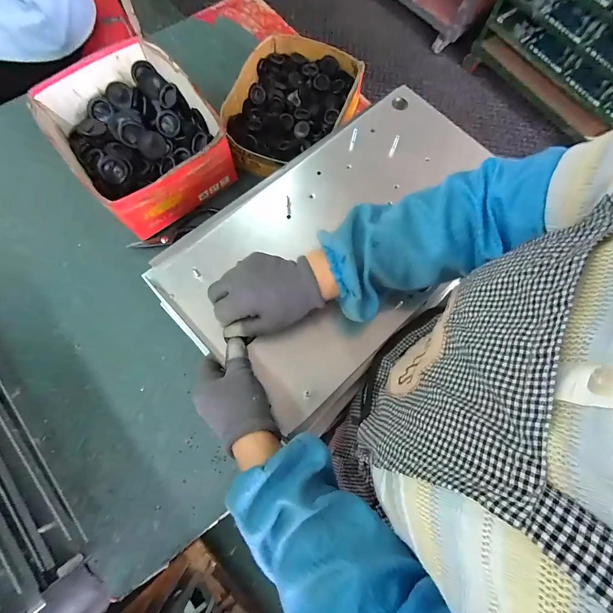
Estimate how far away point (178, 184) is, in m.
0.509
